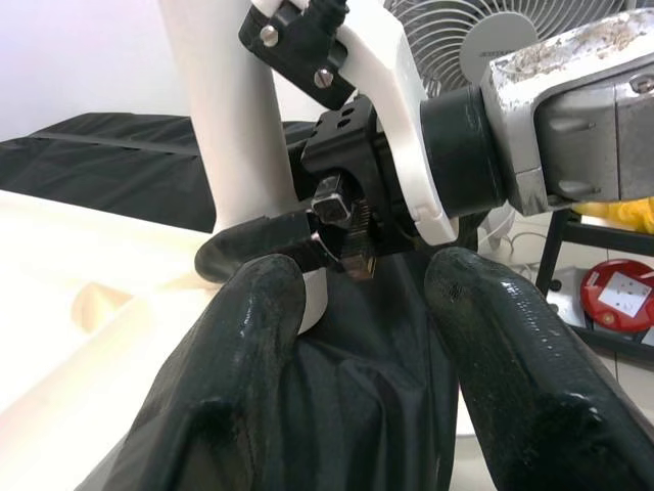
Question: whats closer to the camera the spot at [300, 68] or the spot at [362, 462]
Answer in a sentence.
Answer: Between the spot at [300, 68] and the spot at [362, 462], the lens is nearest to the spot at [300, 68].

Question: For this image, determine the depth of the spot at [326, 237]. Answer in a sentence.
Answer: The spot at [326, 237] lies at roughly 14.5 centimetres from the camera.

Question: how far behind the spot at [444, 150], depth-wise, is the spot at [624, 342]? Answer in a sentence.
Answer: The spot at [624, 342] is farther from the camera than the spot at [444, 150] by 87.1 centimetres.

